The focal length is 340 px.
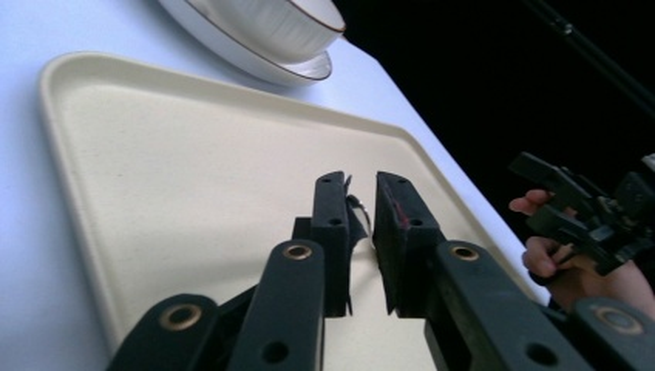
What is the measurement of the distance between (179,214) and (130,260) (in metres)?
0.030

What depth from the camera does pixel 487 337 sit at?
1.90 inches

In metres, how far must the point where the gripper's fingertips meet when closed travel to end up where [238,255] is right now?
0.068

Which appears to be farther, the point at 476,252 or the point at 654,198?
the point at 654,198

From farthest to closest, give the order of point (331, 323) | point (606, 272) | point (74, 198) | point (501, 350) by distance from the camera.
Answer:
1. point (606, 272)
2. point (331, 323)
3. point (74, 198)
4. point (501, 350)

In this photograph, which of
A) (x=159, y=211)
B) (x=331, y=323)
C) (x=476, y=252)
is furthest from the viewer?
(x=331, y=323)

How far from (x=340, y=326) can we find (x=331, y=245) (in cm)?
10.8

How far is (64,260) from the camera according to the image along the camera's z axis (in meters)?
0.106

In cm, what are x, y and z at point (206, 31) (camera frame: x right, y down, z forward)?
(-7.8, -9.9, 21.5)

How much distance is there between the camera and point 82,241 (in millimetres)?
103

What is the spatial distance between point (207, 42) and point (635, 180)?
15.73 inches

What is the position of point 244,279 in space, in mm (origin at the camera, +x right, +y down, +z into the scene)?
(-36, 41, 147)

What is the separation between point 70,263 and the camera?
107 millimetres

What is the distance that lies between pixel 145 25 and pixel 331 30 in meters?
0.121

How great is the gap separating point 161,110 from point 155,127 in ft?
0.047

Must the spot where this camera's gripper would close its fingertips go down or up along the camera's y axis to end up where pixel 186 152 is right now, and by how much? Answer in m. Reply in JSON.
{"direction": "up", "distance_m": 0.024}

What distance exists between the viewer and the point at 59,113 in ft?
0.434

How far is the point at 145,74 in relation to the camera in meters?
0.170

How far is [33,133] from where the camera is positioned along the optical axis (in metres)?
0.124

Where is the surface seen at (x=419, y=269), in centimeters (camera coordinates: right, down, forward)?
(2.1, 1.9, 7.6)

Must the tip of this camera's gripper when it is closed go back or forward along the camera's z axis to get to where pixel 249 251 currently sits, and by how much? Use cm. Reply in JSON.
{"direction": "forward", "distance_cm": 4.4}

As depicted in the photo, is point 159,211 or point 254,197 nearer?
point 159,211

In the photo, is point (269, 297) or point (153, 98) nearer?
point (269, 297)

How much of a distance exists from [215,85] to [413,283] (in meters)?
0.173

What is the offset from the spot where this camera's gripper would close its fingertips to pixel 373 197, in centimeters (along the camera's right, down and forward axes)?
(2.8, 0.2, 16.6)

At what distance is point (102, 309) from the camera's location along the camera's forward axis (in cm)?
9.6

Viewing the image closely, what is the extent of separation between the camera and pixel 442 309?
2.73 inches
